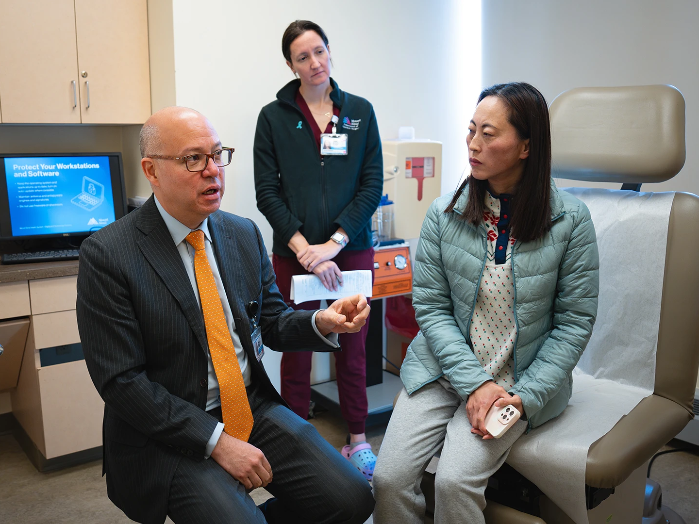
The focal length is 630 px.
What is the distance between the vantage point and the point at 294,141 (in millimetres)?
2456

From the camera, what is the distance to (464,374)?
1624 mm

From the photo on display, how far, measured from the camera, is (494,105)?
1689mm

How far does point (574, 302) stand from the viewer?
66.3 inches

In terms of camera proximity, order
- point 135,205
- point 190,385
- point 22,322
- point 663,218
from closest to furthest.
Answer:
point 190,385
point 663,218
point 22,322
point 135,205

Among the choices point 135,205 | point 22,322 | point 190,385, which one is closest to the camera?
point 190,385

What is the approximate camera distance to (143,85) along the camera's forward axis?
2867 millimetres

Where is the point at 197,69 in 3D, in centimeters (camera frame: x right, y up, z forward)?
(-66, 84, 273)

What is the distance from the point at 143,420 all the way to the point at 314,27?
1.62 metres

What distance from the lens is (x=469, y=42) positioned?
12.2 ft

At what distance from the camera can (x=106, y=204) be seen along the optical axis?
2915 millimetres

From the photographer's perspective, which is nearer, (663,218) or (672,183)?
(663,218)

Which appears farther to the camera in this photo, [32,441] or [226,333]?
[32,441]

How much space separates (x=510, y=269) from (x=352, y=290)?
3.30 ft

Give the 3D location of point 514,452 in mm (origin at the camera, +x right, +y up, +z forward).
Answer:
(408, -472, 1566)

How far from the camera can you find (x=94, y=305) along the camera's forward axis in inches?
55.6

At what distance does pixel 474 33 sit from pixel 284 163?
1881mm

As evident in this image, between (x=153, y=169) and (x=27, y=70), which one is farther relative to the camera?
(x=27, y=70)

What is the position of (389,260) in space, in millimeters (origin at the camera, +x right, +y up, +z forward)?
(190, 6, 2998)

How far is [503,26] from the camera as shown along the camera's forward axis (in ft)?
11.9

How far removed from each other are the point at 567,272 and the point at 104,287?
117cm

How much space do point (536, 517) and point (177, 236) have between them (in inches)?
42.9

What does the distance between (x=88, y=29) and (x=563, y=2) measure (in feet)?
7.70
